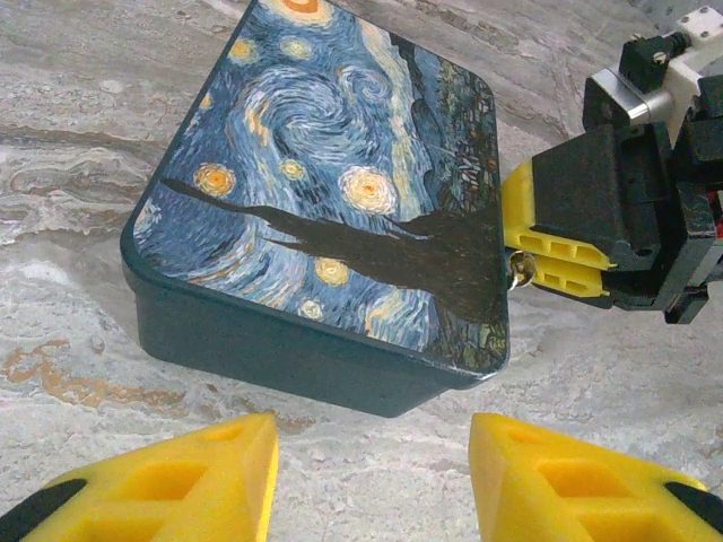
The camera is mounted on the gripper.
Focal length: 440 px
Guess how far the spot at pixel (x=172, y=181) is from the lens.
Estimated at 0.134 metres.
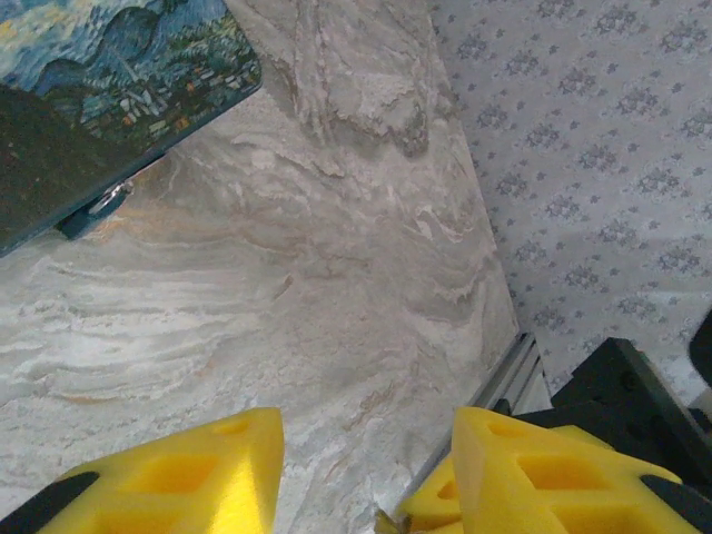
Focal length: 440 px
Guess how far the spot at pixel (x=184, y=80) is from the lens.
Estimated at 0.174 metres.
